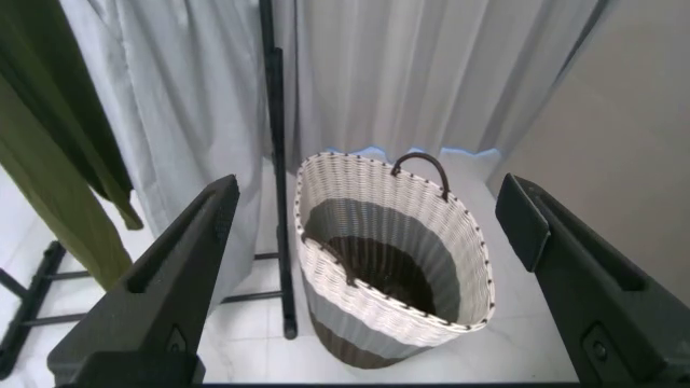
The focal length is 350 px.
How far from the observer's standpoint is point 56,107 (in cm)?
52.4
